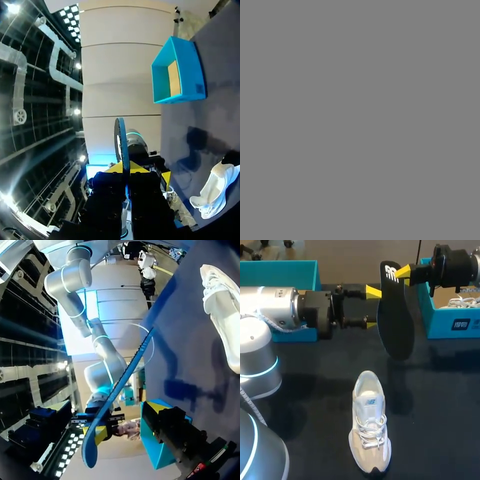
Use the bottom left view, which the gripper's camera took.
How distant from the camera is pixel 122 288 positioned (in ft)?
6.627

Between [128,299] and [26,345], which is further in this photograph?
[26,345]

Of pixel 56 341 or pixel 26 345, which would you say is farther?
pixel 56 341

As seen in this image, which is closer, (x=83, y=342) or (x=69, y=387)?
(x=83, y=342)

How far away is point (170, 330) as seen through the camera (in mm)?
496

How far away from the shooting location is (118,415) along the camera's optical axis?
0.801 ft

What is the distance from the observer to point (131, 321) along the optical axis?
7.060 ft

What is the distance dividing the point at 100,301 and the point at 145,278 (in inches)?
43.82

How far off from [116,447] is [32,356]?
12.877 ft

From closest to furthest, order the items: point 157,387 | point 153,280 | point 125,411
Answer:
point 157,387 < point 153,280 < point 125,411

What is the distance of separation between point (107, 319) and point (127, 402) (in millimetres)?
1680

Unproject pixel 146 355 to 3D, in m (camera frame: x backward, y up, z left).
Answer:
(-0.916, 0.042, -0.232)

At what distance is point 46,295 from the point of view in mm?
3364

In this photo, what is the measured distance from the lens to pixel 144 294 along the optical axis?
2.038 m

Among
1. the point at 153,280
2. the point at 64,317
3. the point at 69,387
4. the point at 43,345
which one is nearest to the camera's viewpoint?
the point at 64,317

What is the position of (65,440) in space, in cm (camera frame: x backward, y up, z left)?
(-333.5, -372.0, 236.5)

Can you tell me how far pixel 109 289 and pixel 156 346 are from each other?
6.676 feet

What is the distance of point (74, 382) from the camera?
5.027 m

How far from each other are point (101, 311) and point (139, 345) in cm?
108.6

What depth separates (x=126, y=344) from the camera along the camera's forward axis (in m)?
2.256

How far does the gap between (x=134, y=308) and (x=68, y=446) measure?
5518 mm

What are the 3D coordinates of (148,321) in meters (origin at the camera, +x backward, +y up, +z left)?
(-0.763, 0.298, -0.228)

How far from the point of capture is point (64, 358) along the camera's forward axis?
16.319 feet
